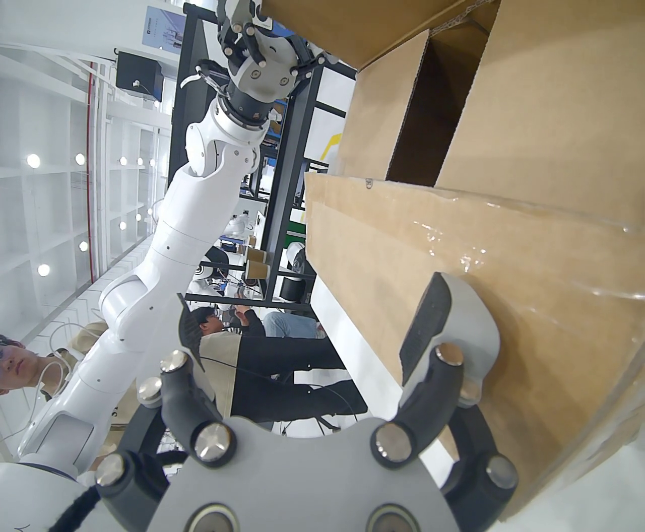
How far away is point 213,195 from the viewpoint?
1.179 ft

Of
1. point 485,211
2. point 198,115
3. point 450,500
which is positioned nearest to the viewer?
point 450,500

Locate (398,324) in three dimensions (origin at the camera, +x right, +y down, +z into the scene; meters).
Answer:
(0.051, 0.035, 0.146)

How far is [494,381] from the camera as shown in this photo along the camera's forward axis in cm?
8.8

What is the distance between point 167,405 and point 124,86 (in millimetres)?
3789

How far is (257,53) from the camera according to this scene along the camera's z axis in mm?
224

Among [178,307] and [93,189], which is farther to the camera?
[93,189]

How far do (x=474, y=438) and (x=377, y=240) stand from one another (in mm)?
117

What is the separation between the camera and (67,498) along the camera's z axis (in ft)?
0.90

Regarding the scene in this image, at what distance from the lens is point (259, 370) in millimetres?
907

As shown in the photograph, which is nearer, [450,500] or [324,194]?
[450,500]

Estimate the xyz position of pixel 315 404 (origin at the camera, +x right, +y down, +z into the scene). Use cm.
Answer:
(0.8, 53.0, 93.5)

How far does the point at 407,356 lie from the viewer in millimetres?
87

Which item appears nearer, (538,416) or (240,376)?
(538,416)

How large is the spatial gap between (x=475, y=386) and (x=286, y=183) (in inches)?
30.18

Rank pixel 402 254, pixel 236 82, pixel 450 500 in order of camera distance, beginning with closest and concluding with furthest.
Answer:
1. pixel 450 500
2. pixel 402 254
3. pixel 236 82

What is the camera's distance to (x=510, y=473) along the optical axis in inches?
2.22

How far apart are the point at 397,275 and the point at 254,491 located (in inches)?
4.77

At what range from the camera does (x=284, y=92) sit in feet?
0.93

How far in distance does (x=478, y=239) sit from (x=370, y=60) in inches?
10.10

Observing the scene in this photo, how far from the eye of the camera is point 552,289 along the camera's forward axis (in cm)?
6.8

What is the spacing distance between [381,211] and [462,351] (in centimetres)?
10.1

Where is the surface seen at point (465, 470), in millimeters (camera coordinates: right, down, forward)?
(41, 54, 61)
